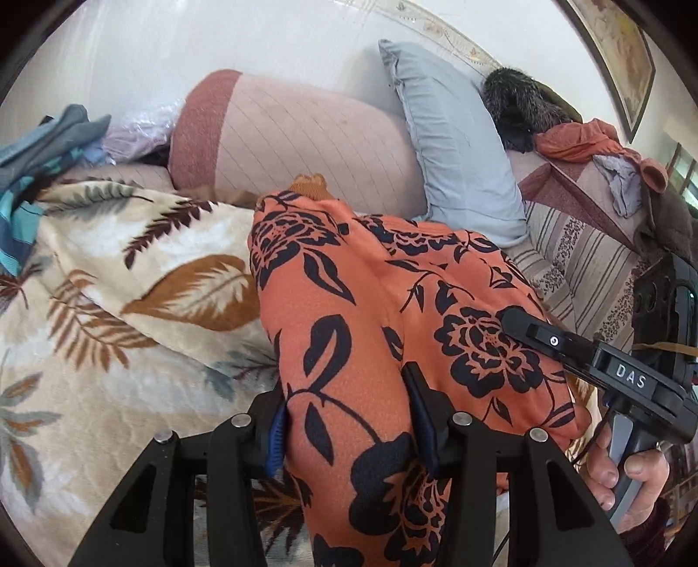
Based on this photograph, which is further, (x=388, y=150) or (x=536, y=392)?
(x=388, y=150)

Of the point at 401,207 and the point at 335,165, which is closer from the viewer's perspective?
the point at 335,165

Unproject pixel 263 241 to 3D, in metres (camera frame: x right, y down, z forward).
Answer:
(-0.049, -0.034, 0.147)

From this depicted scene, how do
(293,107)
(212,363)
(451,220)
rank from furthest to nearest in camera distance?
(451,220), (293,107), (212,363)

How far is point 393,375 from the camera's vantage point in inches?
3.64

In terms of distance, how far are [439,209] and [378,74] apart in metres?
0.490

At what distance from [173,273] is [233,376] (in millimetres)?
148

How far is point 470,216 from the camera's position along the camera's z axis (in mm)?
479

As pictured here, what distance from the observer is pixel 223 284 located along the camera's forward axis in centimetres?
27.8

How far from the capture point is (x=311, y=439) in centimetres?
7.5

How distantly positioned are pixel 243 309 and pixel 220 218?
0.513 feet

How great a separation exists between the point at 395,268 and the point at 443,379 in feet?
0.250

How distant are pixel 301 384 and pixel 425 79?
678mm

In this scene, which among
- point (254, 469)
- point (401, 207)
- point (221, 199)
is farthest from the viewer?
point (401, 207)

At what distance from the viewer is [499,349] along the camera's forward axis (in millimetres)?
139

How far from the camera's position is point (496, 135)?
1.956ft

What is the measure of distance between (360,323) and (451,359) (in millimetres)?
71

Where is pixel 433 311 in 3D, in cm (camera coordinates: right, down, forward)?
(5.1, 0.7, 15.6)

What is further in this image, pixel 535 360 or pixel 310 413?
pixel 535 360

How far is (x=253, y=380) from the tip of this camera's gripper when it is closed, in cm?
11.6

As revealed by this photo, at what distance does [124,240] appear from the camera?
0.249m

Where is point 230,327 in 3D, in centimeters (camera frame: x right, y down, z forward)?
(-11.7, 2.7, 24.9)

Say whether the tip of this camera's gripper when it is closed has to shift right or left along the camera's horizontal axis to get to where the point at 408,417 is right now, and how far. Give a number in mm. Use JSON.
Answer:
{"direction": "right", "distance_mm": 20}

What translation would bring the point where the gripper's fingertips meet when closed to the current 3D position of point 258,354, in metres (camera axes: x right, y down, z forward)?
(-0.082, 0.015, 0.101)

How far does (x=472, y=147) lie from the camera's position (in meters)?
0.487

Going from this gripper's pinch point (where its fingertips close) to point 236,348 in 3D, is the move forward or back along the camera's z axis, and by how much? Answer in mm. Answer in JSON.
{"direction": "forward", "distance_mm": 93}

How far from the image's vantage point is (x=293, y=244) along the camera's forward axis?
13.3 cm
